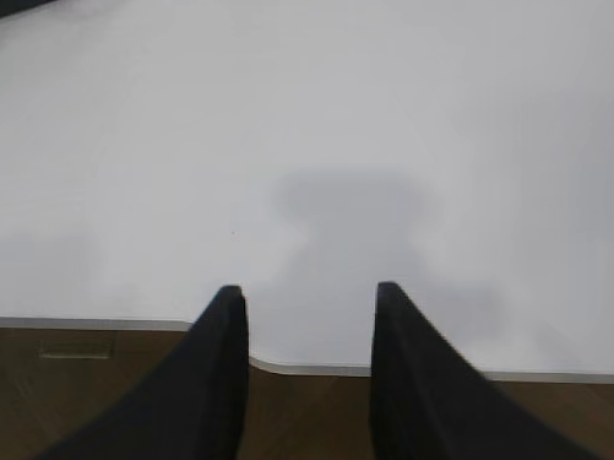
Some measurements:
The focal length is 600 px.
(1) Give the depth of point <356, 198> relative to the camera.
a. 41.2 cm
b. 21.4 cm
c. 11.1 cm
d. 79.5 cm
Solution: a
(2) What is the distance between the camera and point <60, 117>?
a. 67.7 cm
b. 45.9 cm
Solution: b
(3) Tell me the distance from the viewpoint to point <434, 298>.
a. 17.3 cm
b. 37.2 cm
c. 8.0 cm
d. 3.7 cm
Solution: b
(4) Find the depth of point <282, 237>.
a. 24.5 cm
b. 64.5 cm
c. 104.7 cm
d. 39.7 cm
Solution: d
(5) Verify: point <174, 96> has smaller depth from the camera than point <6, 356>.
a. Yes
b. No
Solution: a
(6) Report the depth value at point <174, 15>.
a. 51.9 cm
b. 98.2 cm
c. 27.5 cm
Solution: a
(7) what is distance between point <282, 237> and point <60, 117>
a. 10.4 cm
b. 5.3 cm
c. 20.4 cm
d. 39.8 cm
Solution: c
